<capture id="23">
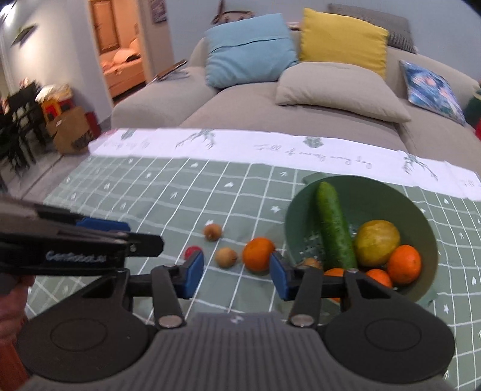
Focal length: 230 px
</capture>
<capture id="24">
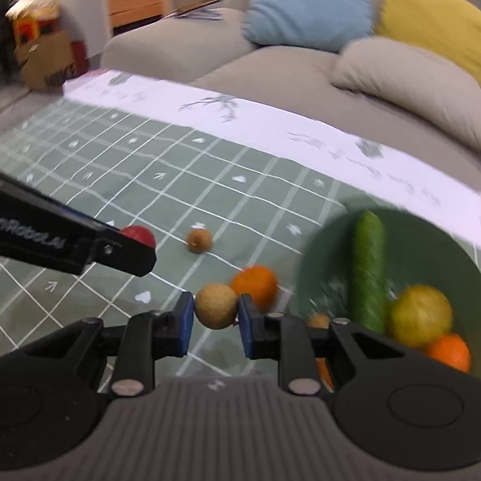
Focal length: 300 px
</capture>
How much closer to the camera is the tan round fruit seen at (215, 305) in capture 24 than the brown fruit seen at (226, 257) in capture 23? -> 15.3 cm.
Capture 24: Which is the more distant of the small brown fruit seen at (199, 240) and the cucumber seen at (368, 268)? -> The small brown fruit.
